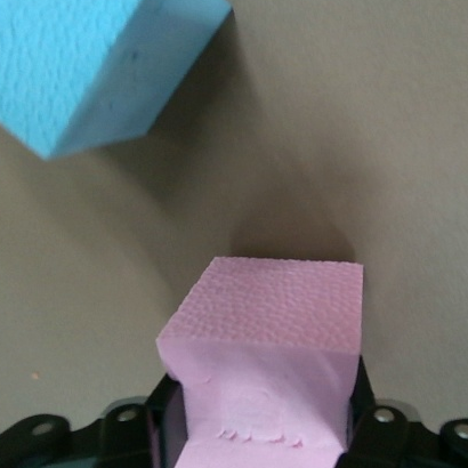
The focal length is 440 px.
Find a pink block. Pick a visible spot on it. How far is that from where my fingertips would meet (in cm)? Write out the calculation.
Where the fingertips would meet: at (269, 392), depth ≈ 16.4 cm
Pink block: at (261, 343), depth ≈ 12.5 cm
Forward = object depth − fingertip depth = 12.5 − 16.4 = -3.9 cm
Right of the fingertips ≈ 0.0 cm
Down from the fingertips ≈ -2.9 cm
Distance = √(forward² + right² + down²) = √((-3.9)² + 0.0² + (-2.9)²) = 4.9 cm
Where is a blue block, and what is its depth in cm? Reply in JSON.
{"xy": [71, 42], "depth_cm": 10.7}
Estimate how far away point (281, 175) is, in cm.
17.3
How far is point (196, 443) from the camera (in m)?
0.14
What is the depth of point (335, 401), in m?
0.13
